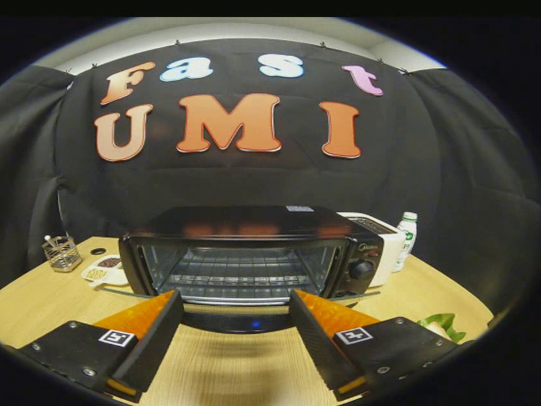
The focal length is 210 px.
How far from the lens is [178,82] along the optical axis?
0.611 metres

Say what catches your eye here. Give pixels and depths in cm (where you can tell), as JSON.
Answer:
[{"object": "wooden table", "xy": [31, 305]}, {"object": "wire rack", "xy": [231, 276]}, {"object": "wire basket", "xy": [62, 252]}, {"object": "white toaster", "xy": [386, 247]}, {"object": "black toaster oven", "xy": [244, 240], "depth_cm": 24.6}]

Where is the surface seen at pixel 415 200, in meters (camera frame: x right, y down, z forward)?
(0.656, -0.032, 0.779)

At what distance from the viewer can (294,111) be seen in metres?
0.667

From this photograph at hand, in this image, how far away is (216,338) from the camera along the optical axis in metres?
0.258

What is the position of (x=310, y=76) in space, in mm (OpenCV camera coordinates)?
(171, -542, 641)

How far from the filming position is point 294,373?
0.195 metres

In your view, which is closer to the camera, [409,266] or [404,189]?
[409,266]

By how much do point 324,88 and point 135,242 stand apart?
31.27 inches

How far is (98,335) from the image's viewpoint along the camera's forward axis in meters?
0.050

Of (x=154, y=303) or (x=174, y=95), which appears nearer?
(x=154, y=303)

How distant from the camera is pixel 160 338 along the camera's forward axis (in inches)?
3.13

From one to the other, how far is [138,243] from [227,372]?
0.242 m

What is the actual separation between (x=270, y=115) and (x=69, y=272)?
84.2 cm

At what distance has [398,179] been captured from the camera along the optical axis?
2.468 ft

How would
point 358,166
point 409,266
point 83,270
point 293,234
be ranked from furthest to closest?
point 358,166
point 409,266
point 83,270
point 293,234

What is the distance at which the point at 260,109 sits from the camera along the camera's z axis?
65.7 centimetres

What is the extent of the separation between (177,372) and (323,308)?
9.64 inches
